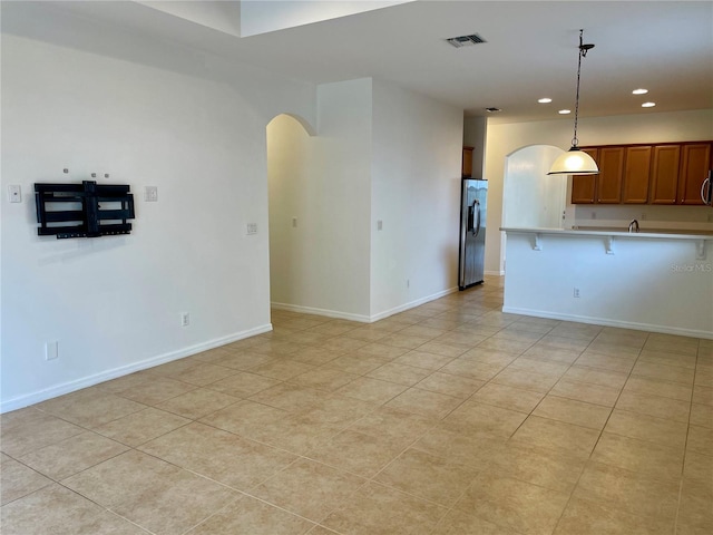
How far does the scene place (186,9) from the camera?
3.49m

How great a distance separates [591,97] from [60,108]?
5.81m

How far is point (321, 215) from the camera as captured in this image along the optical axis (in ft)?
19.1

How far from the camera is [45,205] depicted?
3303 mm

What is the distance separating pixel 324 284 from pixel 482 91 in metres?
3.00

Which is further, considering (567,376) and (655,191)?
(655,191)

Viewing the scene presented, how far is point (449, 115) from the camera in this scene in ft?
22.7

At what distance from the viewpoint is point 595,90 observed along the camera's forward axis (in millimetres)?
5824

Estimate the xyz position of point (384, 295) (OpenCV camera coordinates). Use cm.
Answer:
(34, 34, 588)

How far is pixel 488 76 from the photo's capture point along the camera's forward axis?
16.9 ft

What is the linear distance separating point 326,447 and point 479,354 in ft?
6.99

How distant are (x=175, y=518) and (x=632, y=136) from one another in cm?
779

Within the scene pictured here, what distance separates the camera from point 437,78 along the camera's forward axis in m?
5.29

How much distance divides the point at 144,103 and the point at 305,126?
211cm

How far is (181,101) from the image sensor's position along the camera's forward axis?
4156 millimetres

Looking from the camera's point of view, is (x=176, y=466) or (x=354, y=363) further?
(x=354, y=363)

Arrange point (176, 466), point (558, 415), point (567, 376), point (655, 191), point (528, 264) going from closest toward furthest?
1. point (176, 466)
2. point (558, 415)
3. point (567, 376)
4. point (528, 264)
5. point (655, 191)

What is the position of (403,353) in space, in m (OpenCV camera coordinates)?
(0.43, 0.79, 4.51)

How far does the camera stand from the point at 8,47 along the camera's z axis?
310 centimetres

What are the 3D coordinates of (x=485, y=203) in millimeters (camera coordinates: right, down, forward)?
(2072, -1031, 7949)

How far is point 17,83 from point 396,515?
3.41 meters

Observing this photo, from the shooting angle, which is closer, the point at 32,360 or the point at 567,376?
the point at 32,360

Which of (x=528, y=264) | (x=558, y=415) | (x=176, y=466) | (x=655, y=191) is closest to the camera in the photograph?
(x=176, y=466)
